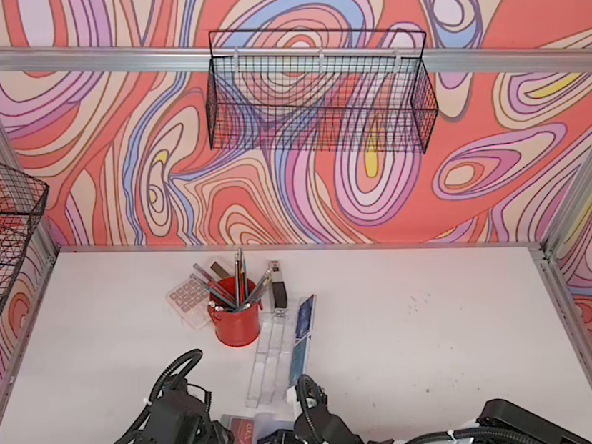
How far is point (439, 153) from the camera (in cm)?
110.4
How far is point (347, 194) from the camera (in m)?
1.190
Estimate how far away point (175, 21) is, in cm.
90.6
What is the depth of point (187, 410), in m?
0.635
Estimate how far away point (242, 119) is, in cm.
105.0
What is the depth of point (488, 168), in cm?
113.9
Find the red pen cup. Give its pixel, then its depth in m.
(234, 311), 1.005 m
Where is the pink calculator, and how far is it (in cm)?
(190, 297), 112.2 cm
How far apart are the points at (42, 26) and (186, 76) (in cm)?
25.0
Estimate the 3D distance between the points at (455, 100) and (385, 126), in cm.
13.8
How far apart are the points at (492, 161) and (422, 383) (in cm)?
51.0
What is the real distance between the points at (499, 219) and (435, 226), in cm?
15.2
